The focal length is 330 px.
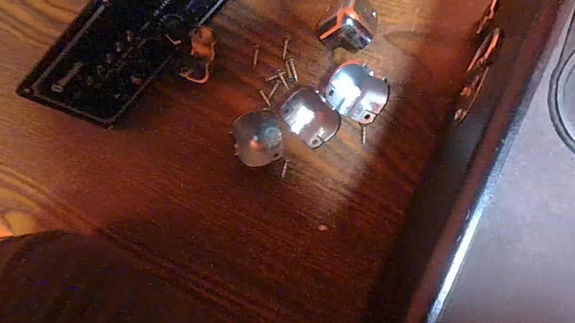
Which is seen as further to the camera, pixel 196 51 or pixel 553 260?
pixel 196 51

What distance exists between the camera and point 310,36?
0.736 ft

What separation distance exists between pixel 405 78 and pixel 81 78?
0.20 metres

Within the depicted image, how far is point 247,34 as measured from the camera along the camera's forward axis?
0.754ft

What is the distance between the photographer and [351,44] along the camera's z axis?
0.21 m

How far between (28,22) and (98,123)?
0.11 meters

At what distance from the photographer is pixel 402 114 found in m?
0.21

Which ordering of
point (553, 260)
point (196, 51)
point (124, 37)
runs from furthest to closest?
point (196, 51)
point (124, 37)
point (553, 260)

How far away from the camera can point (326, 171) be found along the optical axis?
21.8 centimetres

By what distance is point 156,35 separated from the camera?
0.21 m

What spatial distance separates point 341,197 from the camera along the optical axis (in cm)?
21.6

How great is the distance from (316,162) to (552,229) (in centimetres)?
13.0

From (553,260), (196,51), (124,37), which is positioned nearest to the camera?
(553,260)

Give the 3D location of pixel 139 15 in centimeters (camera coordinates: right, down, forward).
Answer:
(-9.1, -8.9, 20.3)

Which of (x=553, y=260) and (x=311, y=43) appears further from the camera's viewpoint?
(x=311, y=43)

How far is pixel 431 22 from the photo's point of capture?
209 mm

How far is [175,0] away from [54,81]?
0.281ft

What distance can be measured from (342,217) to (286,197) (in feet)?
0.13

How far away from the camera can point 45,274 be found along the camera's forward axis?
20.7 cm

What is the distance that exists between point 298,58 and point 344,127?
0.186 ft

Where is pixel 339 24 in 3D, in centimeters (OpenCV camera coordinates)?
(3.2, -8.5, 20.6)

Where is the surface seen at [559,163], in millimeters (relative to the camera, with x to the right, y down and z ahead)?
(94, 1, 115)

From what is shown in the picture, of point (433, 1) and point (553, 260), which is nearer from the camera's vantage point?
point (553, 260)
